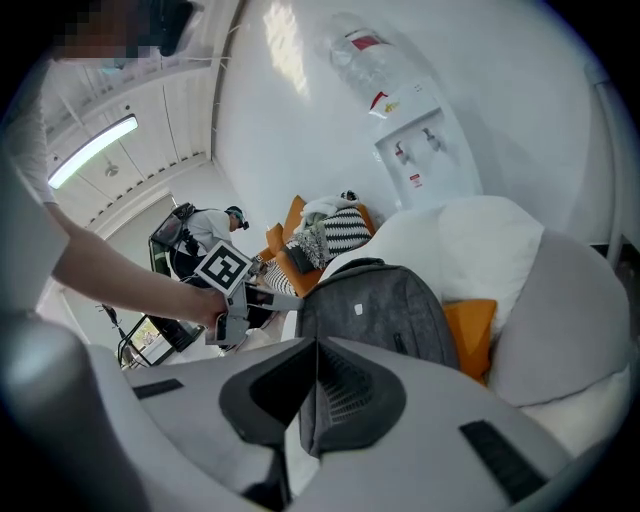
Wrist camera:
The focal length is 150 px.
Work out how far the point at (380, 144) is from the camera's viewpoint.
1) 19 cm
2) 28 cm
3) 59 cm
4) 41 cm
4
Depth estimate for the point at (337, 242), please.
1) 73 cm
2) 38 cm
1
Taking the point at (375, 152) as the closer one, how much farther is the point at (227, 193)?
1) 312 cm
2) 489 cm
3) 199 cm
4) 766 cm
3
